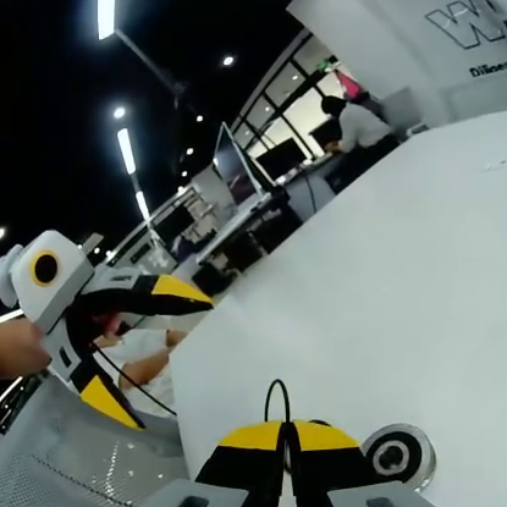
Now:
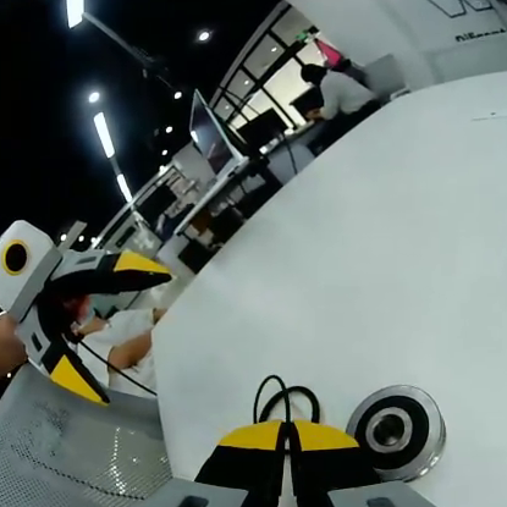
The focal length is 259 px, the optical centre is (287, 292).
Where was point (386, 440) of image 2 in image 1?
[388, 465]
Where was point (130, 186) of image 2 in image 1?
[148, 204]
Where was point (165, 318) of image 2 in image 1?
[185, 341]
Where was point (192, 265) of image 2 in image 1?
[205, 288]
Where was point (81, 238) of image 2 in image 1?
[96, 250]
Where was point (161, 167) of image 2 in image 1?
[180, 188]
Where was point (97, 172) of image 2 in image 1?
[116, 187]
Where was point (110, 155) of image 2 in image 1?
[131, 172]
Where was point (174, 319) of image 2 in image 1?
[193, 343]
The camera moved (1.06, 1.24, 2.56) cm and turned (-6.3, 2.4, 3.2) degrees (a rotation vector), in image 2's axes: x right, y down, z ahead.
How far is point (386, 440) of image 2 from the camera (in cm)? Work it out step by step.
In image 1: (388, 465)
Lens distortion: too large to triangulate
Depth ≈ 8.6 cm
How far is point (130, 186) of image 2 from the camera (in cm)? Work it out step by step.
In image 1: (148, 204)
Lens distortion: too large to triangulate
Depth ≈ 397.1 cm
